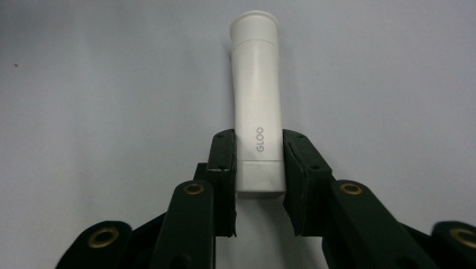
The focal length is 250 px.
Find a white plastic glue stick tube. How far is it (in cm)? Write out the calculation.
Location: (253, 29)
Endpoints: (235, 105), (280, 104)
Size in the image = √((280 - 235)² + (105 - 104)²) = 45 px
Physical size ≈ 1.6 cm
Distance = focal length × physical size / size in the image = 250 × 1.6 / 45 = 8.9 cm
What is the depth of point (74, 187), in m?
0.111
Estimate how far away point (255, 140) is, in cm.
8.2
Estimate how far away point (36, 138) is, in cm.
12.2
